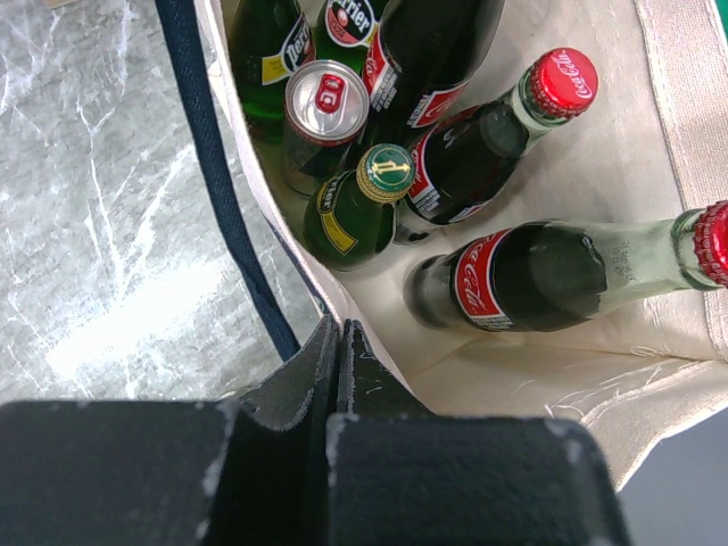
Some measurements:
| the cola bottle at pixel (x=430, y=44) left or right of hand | right |
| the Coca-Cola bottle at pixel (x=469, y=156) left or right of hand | right |
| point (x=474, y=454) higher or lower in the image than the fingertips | lower |
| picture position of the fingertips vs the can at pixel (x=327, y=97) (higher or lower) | lower |
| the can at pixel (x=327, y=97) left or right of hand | left |
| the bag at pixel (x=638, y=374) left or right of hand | right |
